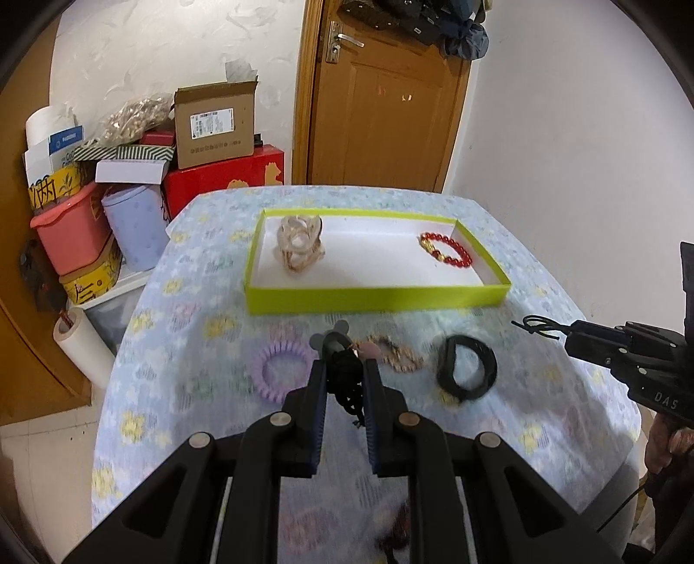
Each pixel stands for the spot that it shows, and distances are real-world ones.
direct distance point x=471, y=370–point x=352, y=425: 12 cm.
camera depth of point x=479, y=221: 45 cm.
viewer distance to point x=454, y=508: 4 cm.
point x=430, y=78 distance from viewpoint: 88 cm.
distance camera to point x=323, y=104: 80 cm.
